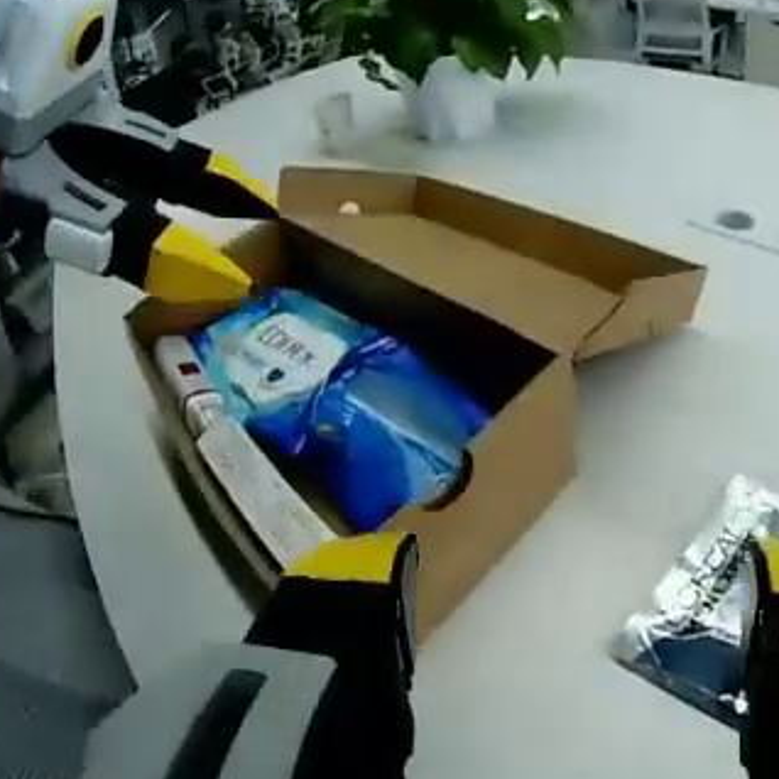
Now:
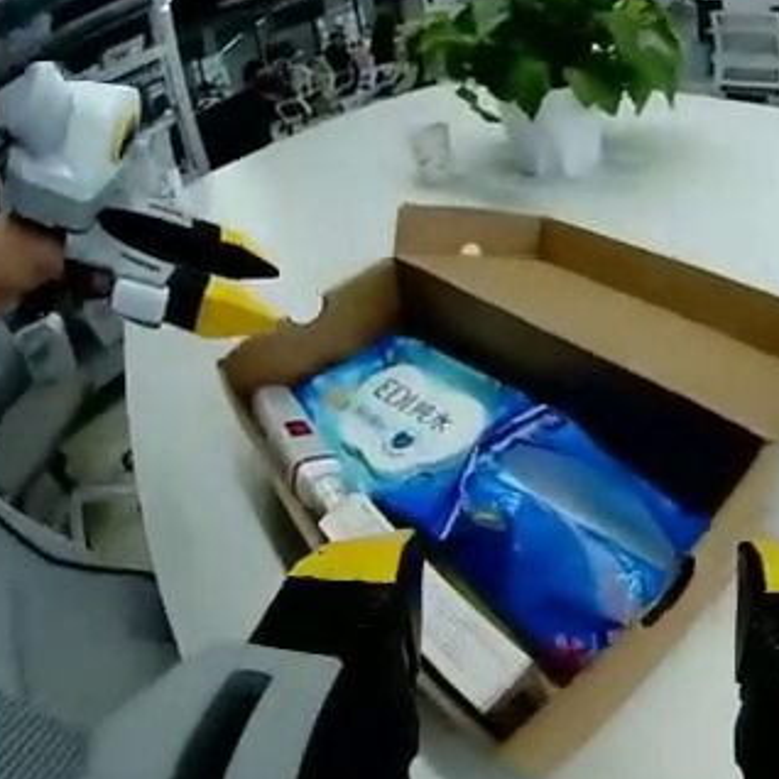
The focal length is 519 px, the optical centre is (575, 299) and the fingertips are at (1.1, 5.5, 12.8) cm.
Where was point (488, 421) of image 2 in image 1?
[343, 353]
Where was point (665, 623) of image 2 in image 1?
[455, 513]
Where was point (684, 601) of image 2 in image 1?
[473, 495]
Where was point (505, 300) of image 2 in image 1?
[368, 249]
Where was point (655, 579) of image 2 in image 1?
[451, 476]
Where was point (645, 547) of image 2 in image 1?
[449, 450]
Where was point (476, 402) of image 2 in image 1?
[338, 340]
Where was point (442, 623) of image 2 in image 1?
[277, 516]
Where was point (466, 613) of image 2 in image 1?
[298, 507]
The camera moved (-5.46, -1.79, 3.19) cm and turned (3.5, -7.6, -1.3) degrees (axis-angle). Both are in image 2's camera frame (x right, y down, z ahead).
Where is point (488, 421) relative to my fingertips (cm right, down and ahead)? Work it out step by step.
Same point in image 1: (343, 353)
Lens distortion: too large to triangulate
Estimated depth ≈ 27.9 cm
Right of the camera ≈ -4.8 cm
Down from the camera ≈ 6.8 cm
From the fingertips = (right, down, depth) − fingertips = (-4.8, 6.8, 27.9) − (1.1, 5.5, 12.8) = (-5.9, 1.3, 15.1) cm
Is that point where the fingertips would close? no
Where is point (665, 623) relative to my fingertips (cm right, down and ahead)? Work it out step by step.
Same point in image 1: (455, 513)
Lens distortion: too large to triangulate
Estimated depth ≈ 15.5 cm
Right of the camera ≈ 3.1 cm
Down from the camera ≈ 11.4 cm
From the fingertips = (right, down, depth) − fingertips = (3.1, 11.4, 15.5) − (1.1, 5.5, 12.8) = (2.0, 5.9, 2.7) cm
Is that point where the fingertips would close? no
